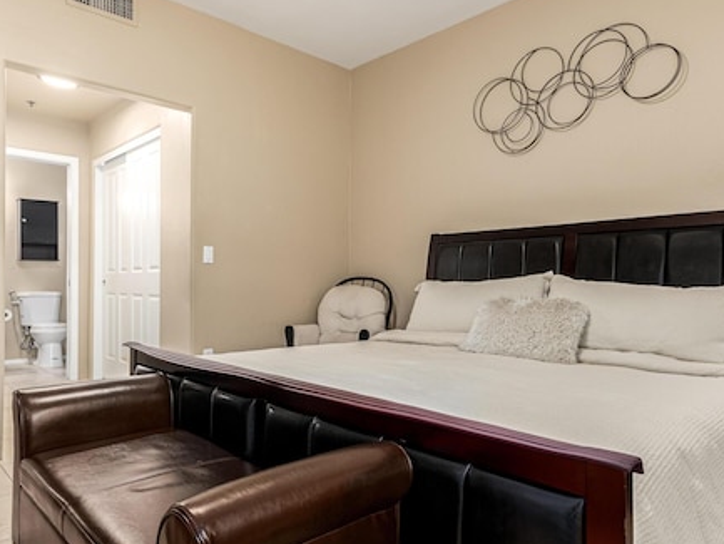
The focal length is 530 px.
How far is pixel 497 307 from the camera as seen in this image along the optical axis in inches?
100

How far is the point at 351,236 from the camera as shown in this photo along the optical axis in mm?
4455

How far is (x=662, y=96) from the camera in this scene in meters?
2.83

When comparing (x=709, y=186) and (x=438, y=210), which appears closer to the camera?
(x=709, y=186)

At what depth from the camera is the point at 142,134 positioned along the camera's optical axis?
168 inches

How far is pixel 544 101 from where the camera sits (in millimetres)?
3285

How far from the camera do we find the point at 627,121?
2.96 metres

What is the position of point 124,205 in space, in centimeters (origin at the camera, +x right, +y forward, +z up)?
(-214, 467, 60)

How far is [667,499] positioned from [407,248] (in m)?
3.01

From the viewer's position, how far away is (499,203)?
137 inches

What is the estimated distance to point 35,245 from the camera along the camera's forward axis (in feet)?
19.2

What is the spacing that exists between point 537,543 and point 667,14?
284cm

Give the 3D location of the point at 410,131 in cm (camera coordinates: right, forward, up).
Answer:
(35, 400, 104)

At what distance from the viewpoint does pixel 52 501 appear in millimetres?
1356

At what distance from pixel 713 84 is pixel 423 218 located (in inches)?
71.2

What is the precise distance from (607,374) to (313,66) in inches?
131

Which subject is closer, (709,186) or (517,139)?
(709,186)

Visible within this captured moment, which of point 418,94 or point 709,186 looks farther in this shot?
point 418,94

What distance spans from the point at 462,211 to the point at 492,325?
1.38 m

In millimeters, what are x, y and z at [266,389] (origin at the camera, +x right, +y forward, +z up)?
(-300, 1639, -367)

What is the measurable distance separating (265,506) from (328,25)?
3567 millimetres
